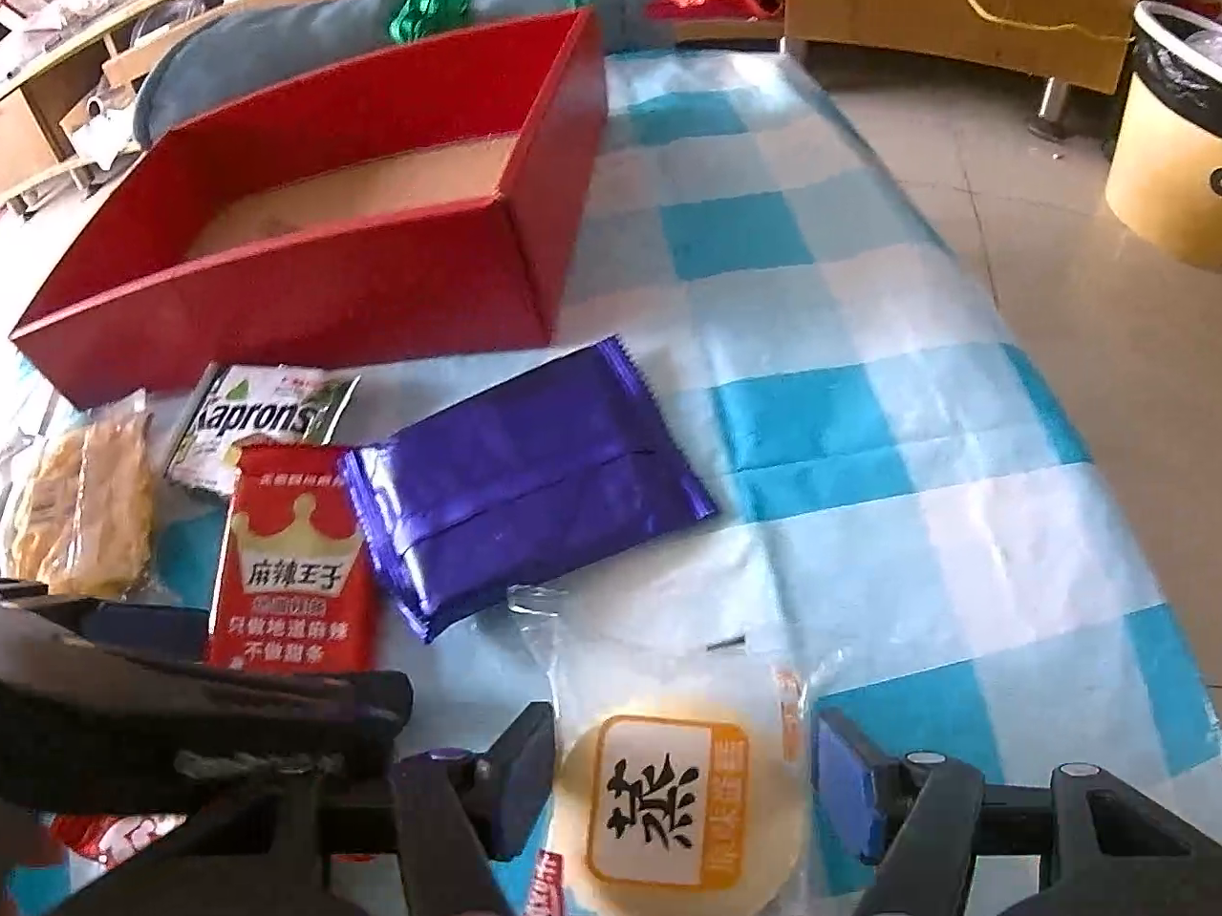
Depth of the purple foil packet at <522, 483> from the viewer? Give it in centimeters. 21.1 cm
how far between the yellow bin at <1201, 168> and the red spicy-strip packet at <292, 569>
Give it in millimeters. 902 mm
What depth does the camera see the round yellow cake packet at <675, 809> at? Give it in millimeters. 122 mm
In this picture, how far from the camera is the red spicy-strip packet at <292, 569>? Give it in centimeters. 19.7 cm
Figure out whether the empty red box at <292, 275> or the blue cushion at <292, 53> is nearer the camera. The empty red box
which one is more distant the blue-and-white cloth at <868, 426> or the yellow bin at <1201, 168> The yellow bin
